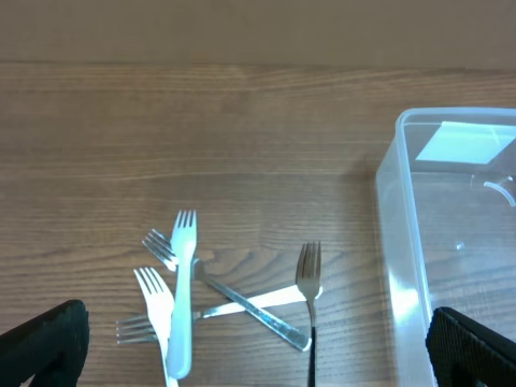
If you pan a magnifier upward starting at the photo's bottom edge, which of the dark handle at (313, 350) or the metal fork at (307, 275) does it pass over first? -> The dark handle.
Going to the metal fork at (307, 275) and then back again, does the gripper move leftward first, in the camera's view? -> No.
